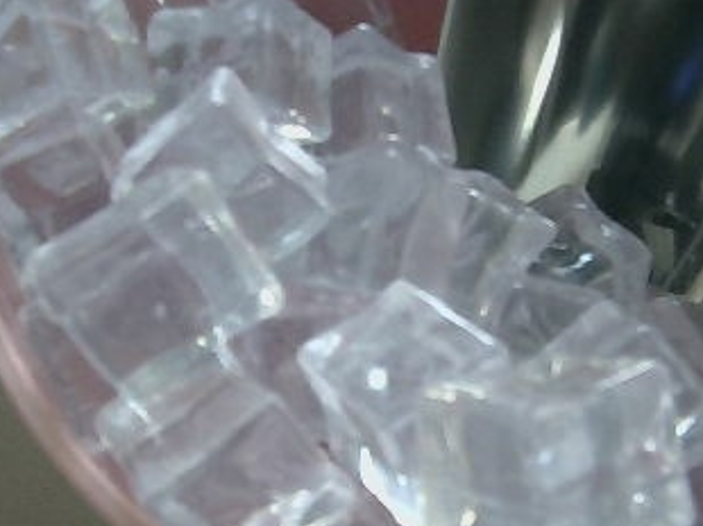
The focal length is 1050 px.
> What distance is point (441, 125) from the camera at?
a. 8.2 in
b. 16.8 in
a. 8.2 in
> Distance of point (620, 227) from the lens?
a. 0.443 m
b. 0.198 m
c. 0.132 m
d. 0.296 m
b. 0.198 m
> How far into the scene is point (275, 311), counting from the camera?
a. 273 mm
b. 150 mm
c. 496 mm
b. 150 mm
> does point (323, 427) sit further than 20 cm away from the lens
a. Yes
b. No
b. No
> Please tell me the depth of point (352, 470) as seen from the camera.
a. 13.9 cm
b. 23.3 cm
a. 13.9 cm
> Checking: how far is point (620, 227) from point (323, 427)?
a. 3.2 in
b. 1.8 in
a. 3.2 in
